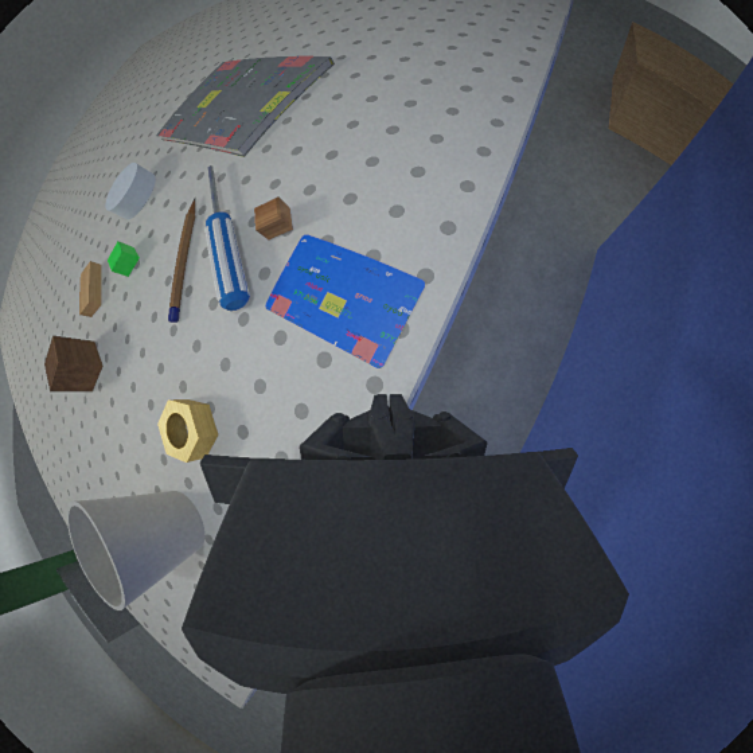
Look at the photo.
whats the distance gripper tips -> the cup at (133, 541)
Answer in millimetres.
170 millimetres from the fingertips.
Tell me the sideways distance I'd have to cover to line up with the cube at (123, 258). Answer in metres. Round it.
Looks like 0.24 metres to the left.
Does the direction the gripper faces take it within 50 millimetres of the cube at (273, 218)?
no
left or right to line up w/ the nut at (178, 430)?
That's left.
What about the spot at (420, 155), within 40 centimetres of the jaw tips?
yes
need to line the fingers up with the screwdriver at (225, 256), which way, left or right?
Hmm, left.
